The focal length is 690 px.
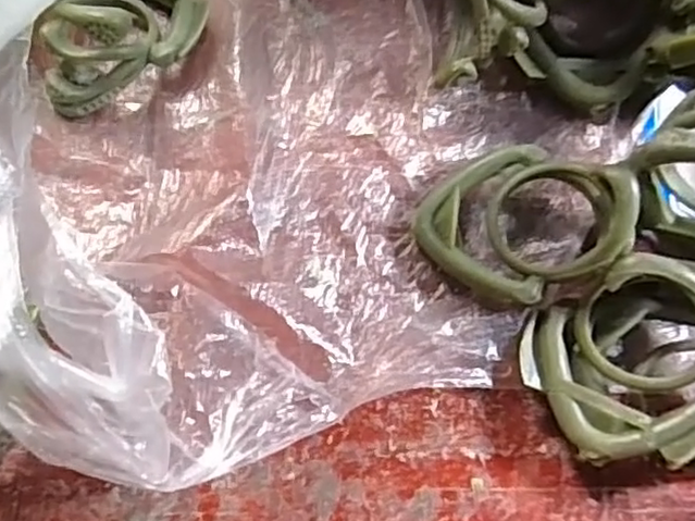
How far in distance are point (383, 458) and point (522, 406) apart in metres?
0.029

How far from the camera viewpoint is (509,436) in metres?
0.142

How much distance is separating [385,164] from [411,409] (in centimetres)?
5.1

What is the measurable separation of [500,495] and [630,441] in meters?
0.025

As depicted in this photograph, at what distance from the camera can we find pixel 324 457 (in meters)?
0.137

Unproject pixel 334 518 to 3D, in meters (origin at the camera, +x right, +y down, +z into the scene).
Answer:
(-0.003, 0.049, 0.135)

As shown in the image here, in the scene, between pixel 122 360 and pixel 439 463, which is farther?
pixel 439 463

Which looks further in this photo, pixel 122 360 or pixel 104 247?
pixel 104 247

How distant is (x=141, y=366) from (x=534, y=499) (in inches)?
3.32

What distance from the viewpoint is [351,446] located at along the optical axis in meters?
0.138

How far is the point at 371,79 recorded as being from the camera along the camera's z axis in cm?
15.4

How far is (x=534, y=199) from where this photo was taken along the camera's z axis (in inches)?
6.00

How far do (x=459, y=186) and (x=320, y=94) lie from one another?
36 millimetres

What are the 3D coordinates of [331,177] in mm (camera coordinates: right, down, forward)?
(-4, -18, 148)

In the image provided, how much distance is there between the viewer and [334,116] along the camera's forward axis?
0.496 feet

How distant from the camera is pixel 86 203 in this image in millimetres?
140

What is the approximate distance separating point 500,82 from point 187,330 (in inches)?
3.44

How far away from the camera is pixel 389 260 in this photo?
146mm

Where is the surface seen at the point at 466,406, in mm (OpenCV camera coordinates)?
(22, 28, 143)

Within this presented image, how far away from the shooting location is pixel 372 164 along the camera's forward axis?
150mm
